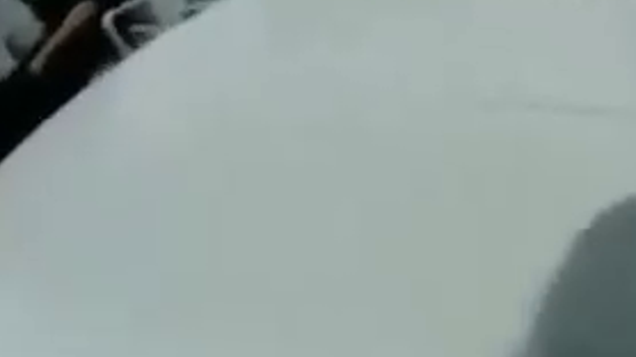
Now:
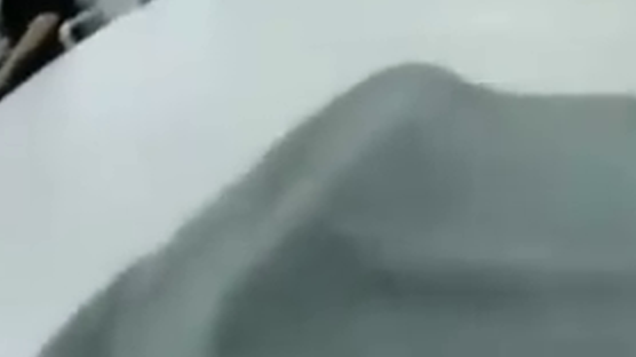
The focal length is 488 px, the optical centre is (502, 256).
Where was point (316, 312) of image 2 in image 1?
out of view
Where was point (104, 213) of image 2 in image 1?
[239, 351]
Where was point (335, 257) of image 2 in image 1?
out of view
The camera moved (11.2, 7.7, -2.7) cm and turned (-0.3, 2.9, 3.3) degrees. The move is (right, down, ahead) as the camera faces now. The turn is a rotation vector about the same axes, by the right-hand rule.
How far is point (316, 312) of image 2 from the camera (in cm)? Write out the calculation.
Same point in image 1: out of view, so can't triangulate
Depth by eye ≈ 16.5 cm
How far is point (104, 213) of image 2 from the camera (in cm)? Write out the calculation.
Same point in image 1: (239, 351)
Lens distortion: too large to triangulate
Depth by eye ≈ 22.2 cm
